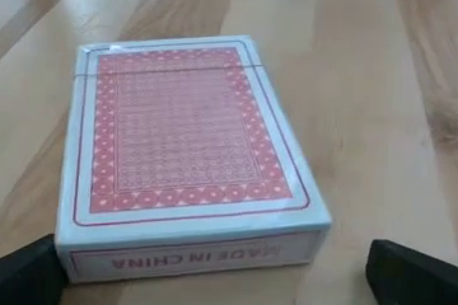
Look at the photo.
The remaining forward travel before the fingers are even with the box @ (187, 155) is 1 cm.
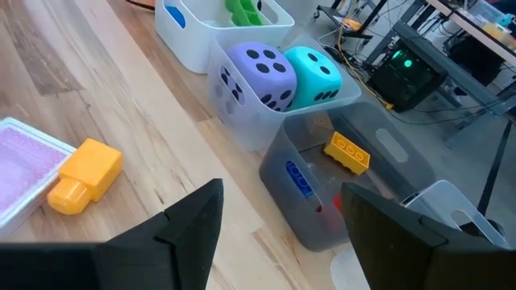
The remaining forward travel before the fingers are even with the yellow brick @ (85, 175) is 9 cm.
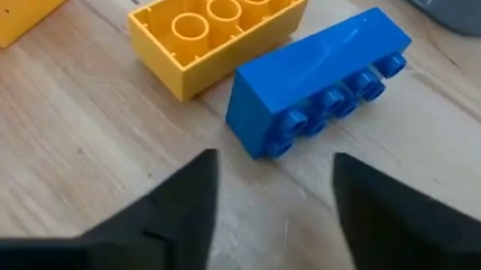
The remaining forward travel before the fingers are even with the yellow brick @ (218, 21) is 4 cm.
